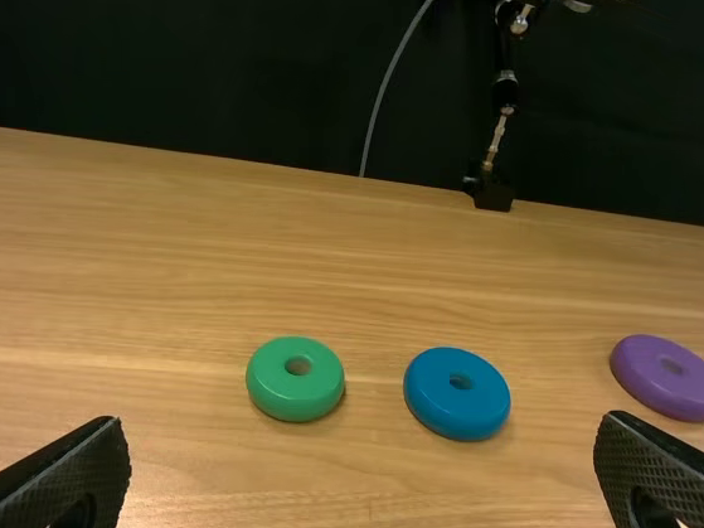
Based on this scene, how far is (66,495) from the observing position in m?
0.07

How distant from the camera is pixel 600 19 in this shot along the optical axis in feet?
2.14

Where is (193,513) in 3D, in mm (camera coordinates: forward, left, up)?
(223, 72, -114)

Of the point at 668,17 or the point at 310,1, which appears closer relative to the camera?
the point at 310,1

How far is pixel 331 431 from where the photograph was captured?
0.909 feet

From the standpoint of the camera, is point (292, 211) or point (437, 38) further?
point (437, 38)

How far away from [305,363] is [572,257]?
1.196 feet

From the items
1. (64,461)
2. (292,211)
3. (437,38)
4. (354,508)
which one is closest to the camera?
(64,461)

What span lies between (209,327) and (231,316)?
0.060ft

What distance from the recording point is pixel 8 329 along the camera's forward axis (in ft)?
0.97

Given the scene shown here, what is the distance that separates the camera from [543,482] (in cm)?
27.4

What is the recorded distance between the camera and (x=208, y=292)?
0.36m

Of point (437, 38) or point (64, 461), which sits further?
point (437, 38)

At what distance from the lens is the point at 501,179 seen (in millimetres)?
616

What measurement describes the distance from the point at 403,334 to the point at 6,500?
315mm

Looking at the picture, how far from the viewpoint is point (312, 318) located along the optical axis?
1.183 feet

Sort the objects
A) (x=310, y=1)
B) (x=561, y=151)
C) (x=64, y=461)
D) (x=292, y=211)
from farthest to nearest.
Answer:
(x=561, y=151) > (x=310, y=1) > (x=292, y=211) > (x=64, y=461)

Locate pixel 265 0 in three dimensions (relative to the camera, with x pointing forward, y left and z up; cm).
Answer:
(59.1, 10.5, 31.8)

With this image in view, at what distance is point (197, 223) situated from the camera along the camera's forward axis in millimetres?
444

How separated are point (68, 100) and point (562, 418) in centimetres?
66.3

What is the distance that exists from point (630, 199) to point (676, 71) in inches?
7.89

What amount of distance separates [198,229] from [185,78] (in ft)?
0.96

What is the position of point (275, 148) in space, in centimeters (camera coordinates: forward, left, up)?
(68.9, 10.7, 16.2)
